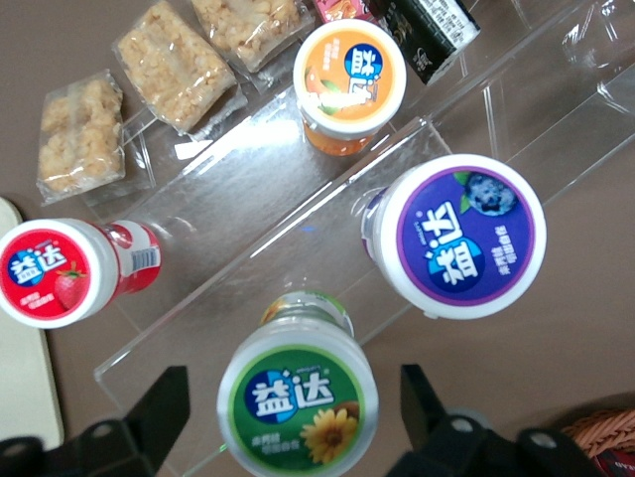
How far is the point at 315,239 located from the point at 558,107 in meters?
0.285

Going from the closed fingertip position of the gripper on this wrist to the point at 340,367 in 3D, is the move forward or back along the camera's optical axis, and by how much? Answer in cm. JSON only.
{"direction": "back", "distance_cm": 2.8}

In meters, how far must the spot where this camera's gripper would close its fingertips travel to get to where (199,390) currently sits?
0.091

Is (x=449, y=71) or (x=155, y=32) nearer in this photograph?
(x=155, y=32)

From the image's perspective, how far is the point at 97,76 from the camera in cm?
33.4

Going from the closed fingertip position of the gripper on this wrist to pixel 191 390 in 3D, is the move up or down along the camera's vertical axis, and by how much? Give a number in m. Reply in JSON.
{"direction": "down", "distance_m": 0.032}

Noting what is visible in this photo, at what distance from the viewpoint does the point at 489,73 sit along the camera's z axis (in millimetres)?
346

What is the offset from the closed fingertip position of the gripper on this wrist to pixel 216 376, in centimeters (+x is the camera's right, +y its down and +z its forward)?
(-5.0, 2.4, 6.1)

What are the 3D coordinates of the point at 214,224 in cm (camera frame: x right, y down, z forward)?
(-9.9, -1.4, 35.4)

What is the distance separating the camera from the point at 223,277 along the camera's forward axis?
0.210 m

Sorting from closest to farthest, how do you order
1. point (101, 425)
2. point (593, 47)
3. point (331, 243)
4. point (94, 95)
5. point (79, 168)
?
point (101, 425) < point (331, 243) < point (79, 168) < point (94, 95) < point (593, 47)

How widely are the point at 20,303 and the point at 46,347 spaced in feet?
0.716

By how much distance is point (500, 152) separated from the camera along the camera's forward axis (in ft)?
1.146

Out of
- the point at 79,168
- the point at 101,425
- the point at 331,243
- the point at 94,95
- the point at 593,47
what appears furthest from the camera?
the point at 593,47

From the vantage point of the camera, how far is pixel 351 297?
21.4 cm

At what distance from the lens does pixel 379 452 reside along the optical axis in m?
0.363

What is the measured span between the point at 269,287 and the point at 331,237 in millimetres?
45

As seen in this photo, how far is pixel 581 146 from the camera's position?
349 mm

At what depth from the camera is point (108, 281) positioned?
0.195m

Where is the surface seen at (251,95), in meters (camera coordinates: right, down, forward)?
(-0.064, -0.130, 0.347)

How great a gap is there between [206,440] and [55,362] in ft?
0.785

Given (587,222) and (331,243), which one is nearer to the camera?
(331,243)

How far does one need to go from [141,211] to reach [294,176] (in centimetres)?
14.6

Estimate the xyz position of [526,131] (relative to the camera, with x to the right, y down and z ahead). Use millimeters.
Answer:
(187, -99, 348)

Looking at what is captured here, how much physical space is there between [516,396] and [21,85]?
1.793 feet

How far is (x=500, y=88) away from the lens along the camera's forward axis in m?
0.346

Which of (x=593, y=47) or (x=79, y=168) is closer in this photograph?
(x=79, y=168)
